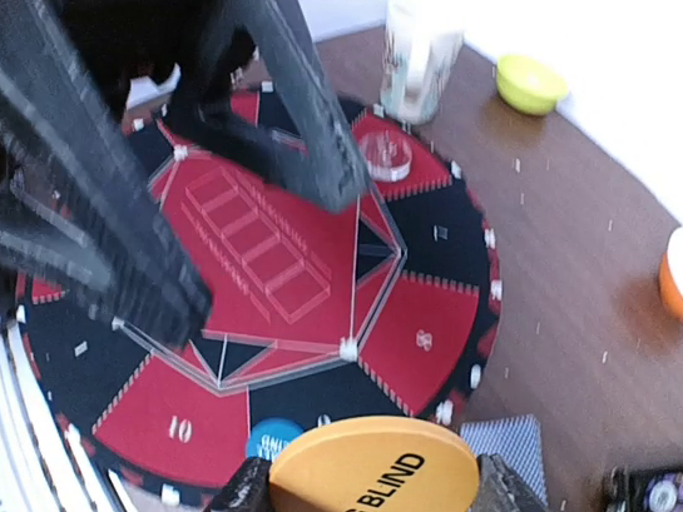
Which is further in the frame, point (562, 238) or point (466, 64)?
point (466, 64)

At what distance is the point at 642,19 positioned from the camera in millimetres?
395

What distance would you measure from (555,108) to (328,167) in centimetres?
59.7

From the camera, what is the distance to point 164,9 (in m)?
0.106

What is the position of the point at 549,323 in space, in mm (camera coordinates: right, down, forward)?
(198, 65, 370)

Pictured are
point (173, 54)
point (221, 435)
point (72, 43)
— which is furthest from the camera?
point (221, 435)

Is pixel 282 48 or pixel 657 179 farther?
pixel 657 179

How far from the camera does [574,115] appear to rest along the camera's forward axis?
0.557m

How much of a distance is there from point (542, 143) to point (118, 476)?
0.599 m

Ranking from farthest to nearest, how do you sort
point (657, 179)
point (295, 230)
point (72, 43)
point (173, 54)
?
point (657, 179), point (295, 230), point (173, 54), point (72, 43)

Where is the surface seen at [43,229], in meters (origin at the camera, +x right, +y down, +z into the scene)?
(-0.057, -0.005, 0.068)

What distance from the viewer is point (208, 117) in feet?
0.429

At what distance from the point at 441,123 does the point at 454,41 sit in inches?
4.83

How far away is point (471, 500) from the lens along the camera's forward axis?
85 mm

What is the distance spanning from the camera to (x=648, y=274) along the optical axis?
1.346 feet

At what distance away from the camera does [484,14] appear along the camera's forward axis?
23.82 inches

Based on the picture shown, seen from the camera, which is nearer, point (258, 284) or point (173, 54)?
point (173, 54)

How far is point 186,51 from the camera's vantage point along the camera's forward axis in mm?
124

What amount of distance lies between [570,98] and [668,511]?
559 millimetres

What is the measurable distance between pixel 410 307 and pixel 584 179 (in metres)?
0.315

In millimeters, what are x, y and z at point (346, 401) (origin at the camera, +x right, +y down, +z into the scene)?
(3, 113, 320)

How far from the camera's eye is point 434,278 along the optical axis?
1.265ft
